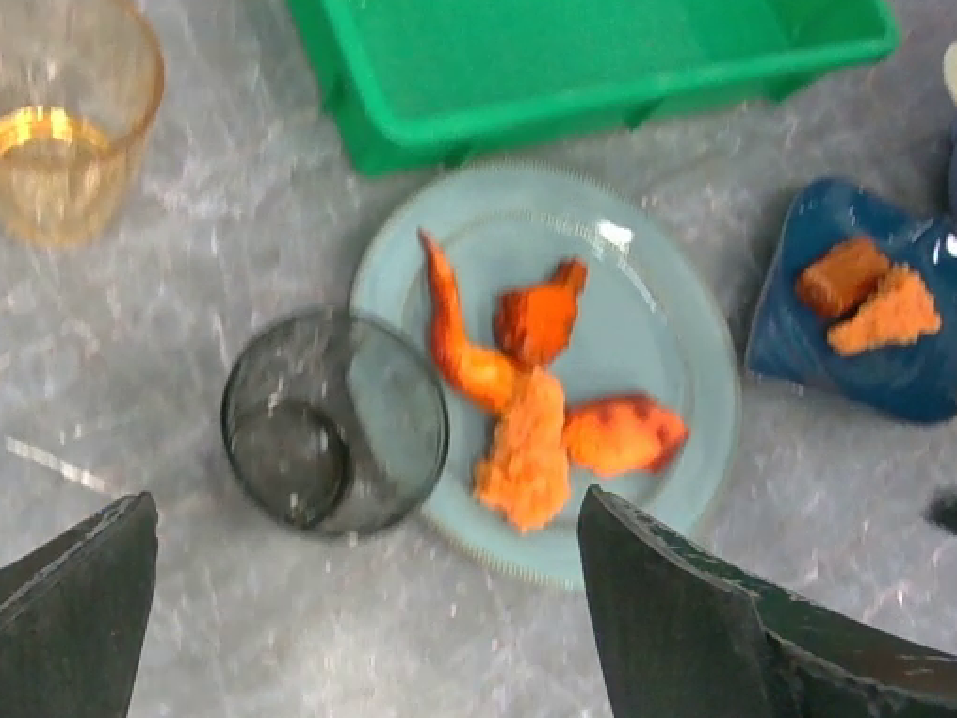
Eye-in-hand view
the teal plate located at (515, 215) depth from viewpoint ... 42.6 centimetres.
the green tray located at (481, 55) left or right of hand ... Right.
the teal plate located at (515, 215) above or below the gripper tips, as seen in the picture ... Above.
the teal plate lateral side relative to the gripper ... Right.
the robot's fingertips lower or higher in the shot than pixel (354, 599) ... Higher.
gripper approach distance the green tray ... 36.9 centimetres.
